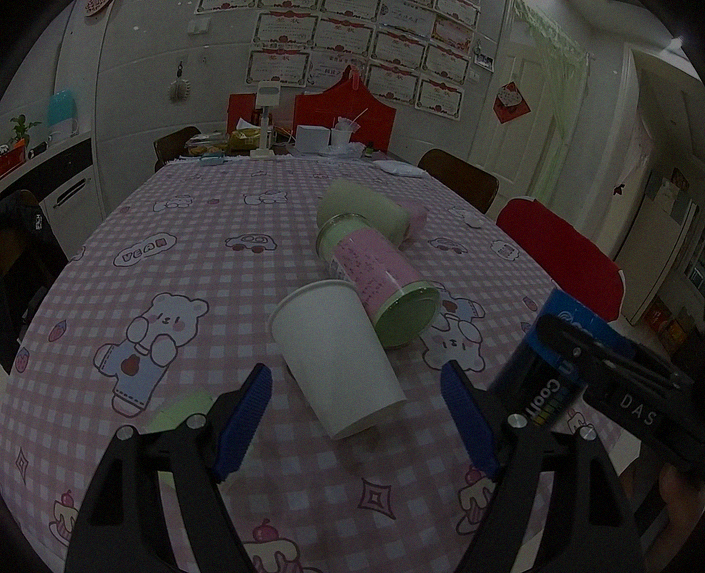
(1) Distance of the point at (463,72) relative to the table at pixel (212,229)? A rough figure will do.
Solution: 150 cm
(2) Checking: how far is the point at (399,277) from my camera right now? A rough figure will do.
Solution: 21 cm
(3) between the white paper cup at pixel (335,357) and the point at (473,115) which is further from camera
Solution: the point at (473,115)
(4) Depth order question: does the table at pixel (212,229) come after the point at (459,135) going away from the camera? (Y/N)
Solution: N
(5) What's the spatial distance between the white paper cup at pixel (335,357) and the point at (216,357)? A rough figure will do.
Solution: 11 cm
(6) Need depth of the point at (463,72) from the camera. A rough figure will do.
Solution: 100 cm
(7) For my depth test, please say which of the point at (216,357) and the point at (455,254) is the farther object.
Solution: the point at (455,254)
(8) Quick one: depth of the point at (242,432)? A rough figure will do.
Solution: 8 cm
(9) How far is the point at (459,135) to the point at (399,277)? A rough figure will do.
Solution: 148 cm
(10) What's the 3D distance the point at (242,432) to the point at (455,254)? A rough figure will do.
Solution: 40 cm
